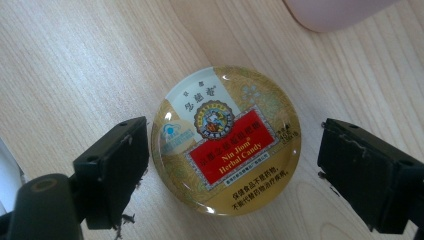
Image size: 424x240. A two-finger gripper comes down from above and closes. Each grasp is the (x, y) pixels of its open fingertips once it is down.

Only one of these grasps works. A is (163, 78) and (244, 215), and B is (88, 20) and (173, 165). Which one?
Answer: A

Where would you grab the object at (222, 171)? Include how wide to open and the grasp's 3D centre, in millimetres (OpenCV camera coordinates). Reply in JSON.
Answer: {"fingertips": [[169, 202], [275, 73]], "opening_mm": 90, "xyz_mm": [6, 10, 117]}

